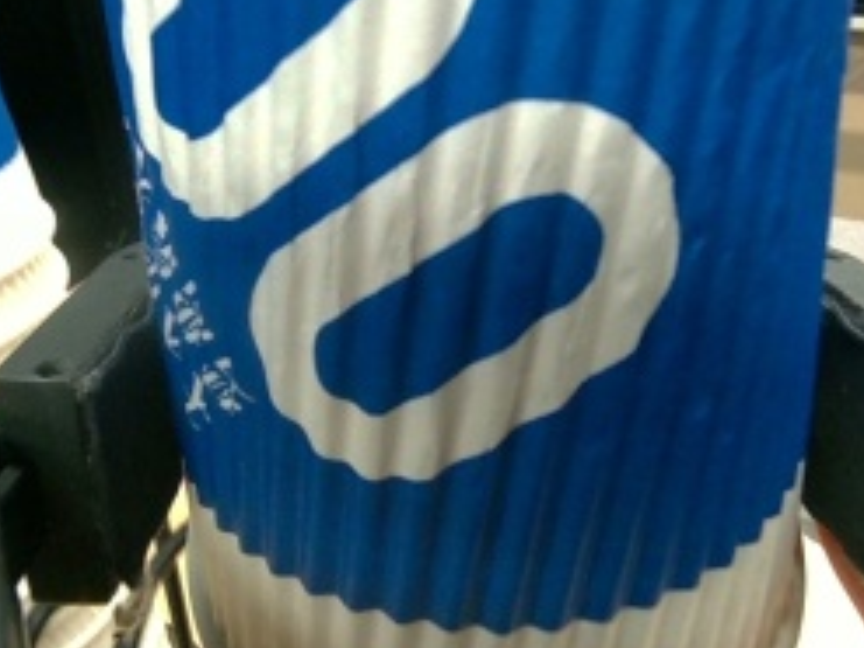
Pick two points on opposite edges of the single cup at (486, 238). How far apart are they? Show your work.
Physical size ≈ 5.5 cm
Opposite edges: (145, 238), (823, 238)
Apparent size = 823 - 145 = 678 px
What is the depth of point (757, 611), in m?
0.07
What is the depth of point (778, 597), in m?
0.07
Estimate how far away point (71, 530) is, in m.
0.07
